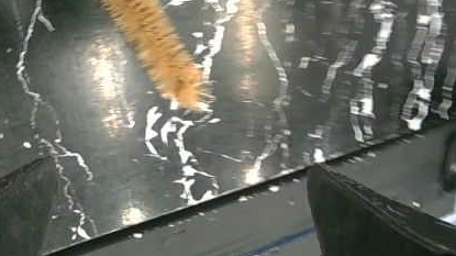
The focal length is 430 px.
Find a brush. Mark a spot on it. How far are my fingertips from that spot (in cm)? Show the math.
Where the fingertips would meet: at (183, 170), depth ≈ 14.9 cm
Brush: at (149, 34), depth ≈ 23.4 cm
Ahead = object depth − fingertip depth = 23.4 − 14.9 = 8.5 cm
Right of the fingertips ≈ -2.0 cm
Down from the fingertips ≈ -6.3 cm
Straight-line distance = √(ahead² + right² + down²) = √(8.5² + (-2.0)² + (-6.3)²) = 10.8 cm
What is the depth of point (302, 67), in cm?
30.6
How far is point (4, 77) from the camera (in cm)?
22.9
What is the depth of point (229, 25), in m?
0.27
